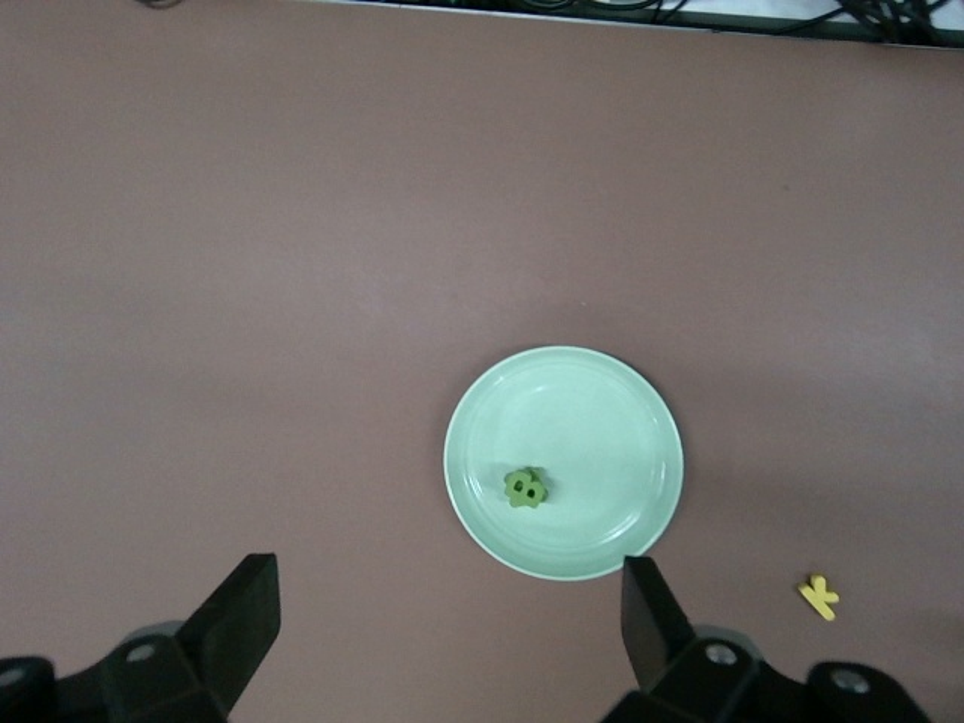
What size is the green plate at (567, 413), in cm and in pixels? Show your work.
True size: about 19.9 cm
Edge pixels: (445, 463), (683, 463)
Size in pixels = 683 - 445 = 238 px
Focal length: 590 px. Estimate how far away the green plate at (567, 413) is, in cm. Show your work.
Distance from the camera = focal length * true size / size in pixels = 590 * 19.9 / 238 = 49.3 cm
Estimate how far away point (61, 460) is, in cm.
59.5
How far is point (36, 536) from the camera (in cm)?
60.5
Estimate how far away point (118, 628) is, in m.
0.597
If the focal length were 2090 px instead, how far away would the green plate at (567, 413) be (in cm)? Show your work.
Distance from the camera = focal length * true size / size in pixels = 2090 * 19.9 / 238 = 174.8 cm
